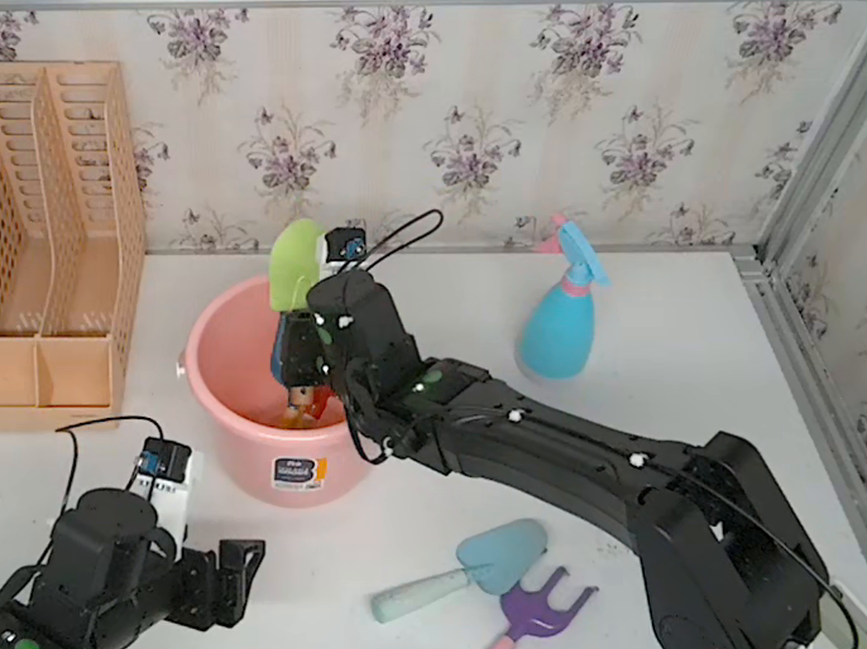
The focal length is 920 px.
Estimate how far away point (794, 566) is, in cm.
54.2
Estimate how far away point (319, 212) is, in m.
1.222
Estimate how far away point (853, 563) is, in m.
0.958
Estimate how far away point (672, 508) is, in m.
0.523
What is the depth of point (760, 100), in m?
1.105
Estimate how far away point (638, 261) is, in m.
1.247
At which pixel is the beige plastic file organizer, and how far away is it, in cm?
(49, 214), 107.9 cm
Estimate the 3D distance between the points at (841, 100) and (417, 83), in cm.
50.0
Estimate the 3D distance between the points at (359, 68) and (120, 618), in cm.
69.4
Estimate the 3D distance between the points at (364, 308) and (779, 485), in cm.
30.2
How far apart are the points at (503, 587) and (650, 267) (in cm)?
55.5
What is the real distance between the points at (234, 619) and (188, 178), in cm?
63.2
